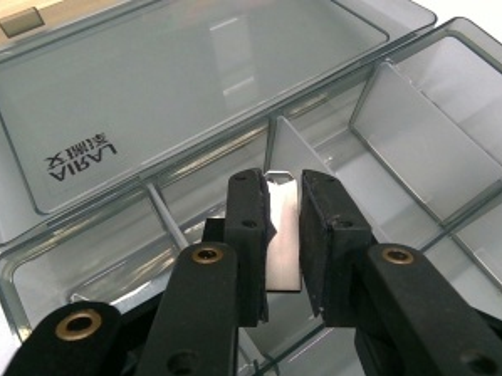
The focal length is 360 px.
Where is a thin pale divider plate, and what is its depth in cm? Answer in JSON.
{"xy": [284, 247], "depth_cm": 9.8}
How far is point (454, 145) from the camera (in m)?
0.127
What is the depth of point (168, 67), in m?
0.186
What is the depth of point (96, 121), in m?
0.165
